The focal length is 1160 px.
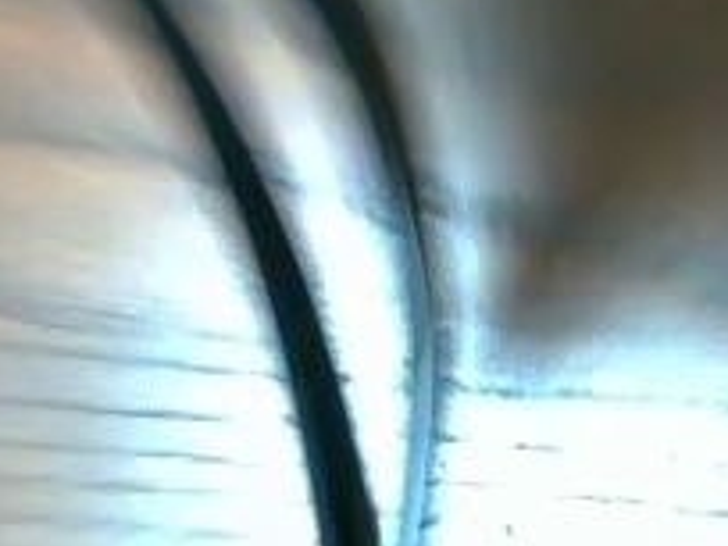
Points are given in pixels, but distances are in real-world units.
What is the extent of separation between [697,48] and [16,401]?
79 millimetres

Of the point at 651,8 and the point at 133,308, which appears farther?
the point at 133,308

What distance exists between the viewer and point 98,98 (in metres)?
0.109

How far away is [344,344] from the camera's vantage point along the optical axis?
0.113 metres

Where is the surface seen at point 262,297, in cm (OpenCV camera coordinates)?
(-1.0, 0.3, 11.3)

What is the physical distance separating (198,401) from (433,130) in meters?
0.039

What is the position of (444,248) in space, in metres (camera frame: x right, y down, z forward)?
(0.007, -0.002, 0.106)

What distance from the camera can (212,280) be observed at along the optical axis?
114mm

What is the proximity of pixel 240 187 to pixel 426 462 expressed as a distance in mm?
33

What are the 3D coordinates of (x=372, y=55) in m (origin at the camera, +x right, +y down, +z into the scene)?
(0.001, -0.018, 0.101)

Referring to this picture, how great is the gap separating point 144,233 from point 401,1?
3.4 centimetres

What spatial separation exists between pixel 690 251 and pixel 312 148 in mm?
35

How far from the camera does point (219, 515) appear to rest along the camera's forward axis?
0.411 feet

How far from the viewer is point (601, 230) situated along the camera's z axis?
4.03 inches

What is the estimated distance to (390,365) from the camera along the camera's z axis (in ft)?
0.369

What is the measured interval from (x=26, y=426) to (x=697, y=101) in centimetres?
7.8

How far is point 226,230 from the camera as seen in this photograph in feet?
0.364

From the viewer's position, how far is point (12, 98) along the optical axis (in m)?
0.111

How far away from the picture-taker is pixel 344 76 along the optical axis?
102mm
